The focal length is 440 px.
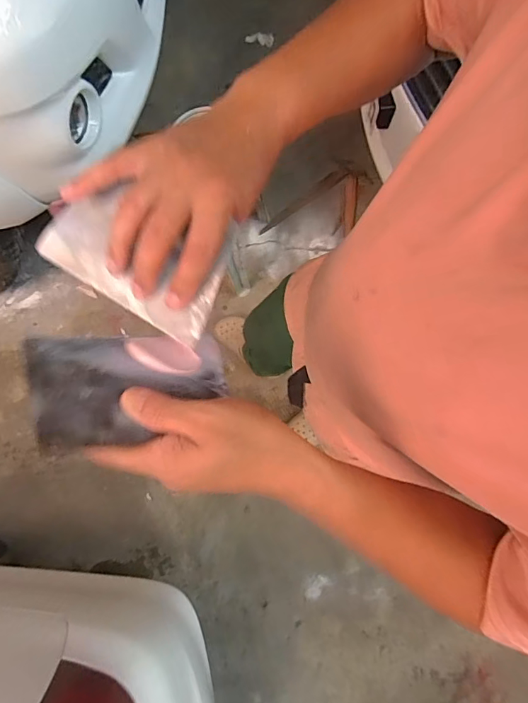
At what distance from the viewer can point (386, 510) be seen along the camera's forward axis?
1.065 feet

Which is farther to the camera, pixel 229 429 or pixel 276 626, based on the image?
pixel 276 626

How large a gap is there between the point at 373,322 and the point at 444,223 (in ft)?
0.325

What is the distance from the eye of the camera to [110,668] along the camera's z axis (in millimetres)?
701

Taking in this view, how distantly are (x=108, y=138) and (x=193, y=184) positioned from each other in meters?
0.921

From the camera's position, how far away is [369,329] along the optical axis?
0.377 meters

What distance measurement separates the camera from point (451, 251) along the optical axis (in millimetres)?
296

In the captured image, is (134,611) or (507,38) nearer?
(507,38)

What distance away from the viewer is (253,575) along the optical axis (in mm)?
1490

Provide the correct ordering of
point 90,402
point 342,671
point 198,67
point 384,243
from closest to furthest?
point 90,402 < point 384,243 < point 342,671 < point 198,67

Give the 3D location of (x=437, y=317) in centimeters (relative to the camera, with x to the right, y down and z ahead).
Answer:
(12.1, -2.3, 30.6)

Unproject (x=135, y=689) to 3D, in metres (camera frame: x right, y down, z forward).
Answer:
(-0.216, 0.569, 0.739)

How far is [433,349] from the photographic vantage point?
0.310m

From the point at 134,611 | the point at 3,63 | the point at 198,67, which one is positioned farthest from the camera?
the point at 198,67

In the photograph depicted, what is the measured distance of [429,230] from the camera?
318mm

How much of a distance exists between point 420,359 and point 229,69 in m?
1.890

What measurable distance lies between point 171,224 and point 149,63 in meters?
1.082

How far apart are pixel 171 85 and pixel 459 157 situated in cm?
179.8

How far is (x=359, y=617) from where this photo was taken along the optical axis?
4.752 ft

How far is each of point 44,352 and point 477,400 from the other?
28.5 centimetres

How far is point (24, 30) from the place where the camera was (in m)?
0.795

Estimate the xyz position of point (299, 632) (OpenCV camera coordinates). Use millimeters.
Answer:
(116, 917, 1432)

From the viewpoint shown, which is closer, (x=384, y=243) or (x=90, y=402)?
(x=90, y=402)
